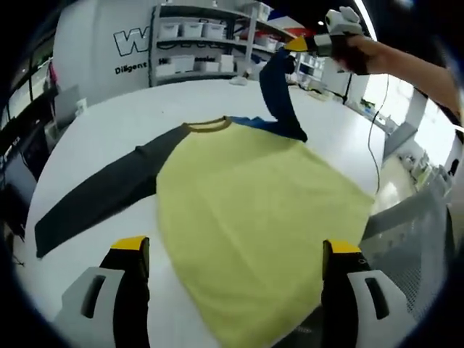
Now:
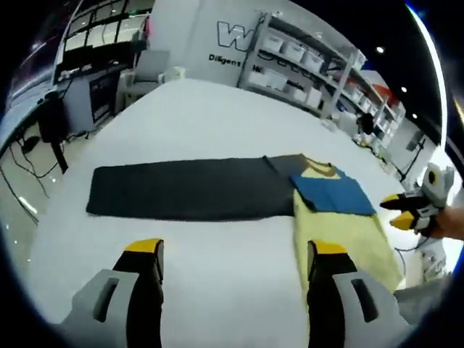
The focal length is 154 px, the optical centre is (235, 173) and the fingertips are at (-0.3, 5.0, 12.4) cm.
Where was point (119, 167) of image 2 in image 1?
[49, 211]
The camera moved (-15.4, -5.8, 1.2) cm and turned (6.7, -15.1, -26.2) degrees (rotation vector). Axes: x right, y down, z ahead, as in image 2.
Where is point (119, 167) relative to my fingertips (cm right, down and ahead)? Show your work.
Match in image 1: (49, 211)
Lens distortion: too large to triangulate
Depth by eye ≈ 19.4 cm
Right of the camera ≈ -18.4 cm
Down from the camera ≈ -1.0 cm
From the fingertips = (right, down, depth) - fingertips = (-18.4, -1.0, 19.4) - (-0.3, 5.0, 12.4) = (-18.1, -6.0, 7.0) cm
If I closed now, would that point be between the fingertips? no
